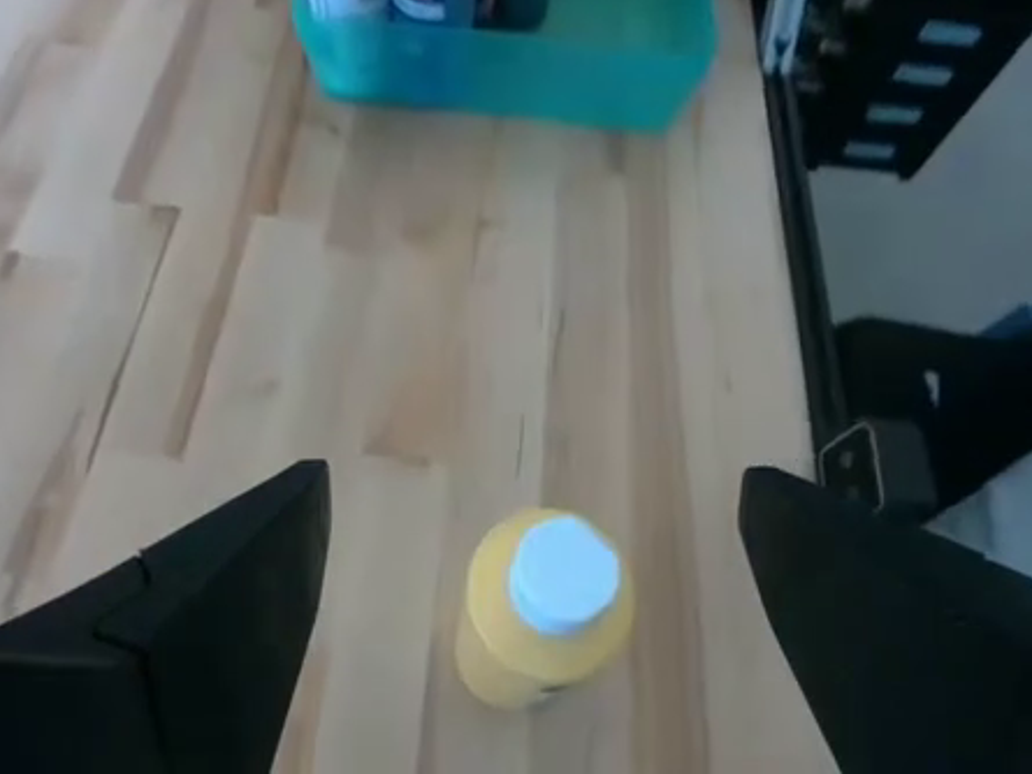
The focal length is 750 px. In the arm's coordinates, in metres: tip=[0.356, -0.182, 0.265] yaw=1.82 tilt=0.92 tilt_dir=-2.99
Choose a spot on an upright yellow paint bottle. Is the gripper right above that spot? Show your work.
Upright yellow paint bottle: pixel (539, 612)
Where the gripper would land: (421, 722)
Offset right in the image ≈ 0.018 m
Offset up in the image ≈ 0.008 m
Image right, in the arm's axes = (cos(yaw), sin(yaw)) = (cos(1.82), sin(1.82)) = (-0.247, 0.969)
Image up, in the arm's axes = (-sin(yaw), cos(yaw)) = (-0.969, -0.247)
Move = offset right × image right + offset up × image up = 0.018 × (-0.247, 0.969) + 0.008 × (-0.969, -0.247) = (-0.012, 0.015) m
Target = tip + move = (0.356, -0.182) + (-0.012, 0.015) = (0.344, -0.167) m
Length of the move = √((-0.012)² + 0.015²) = 0.019 m
Lined up (within 0.02 m)? 0.019 < 0.02, so yes
